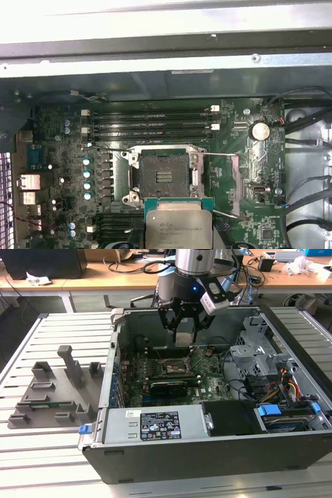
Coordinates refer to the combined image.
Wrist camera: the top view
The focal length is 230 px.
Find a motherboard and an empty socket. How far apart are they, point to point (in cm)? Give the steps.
Motherboard: pixel (62, 167), depth ≈ 28.4 cm
Empty socket: pixel (164, 176), depth ≈ 27.6 cm
Offset in the image plane ≈ 12.8 cm
Depth offset = 28.4 - 27.6 = 0.8 cm
Straight-line distance = √(offset in the image plane² + depth offset²) = √(12.8² + 0.8²) = 12.8 cm
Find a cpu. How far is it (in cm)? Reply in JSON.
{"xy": [178, 236], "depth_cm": 15.1}
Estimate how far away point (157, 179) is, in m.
0.277
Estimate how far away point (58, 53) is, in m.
0.127
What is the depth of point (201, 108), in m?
0.270
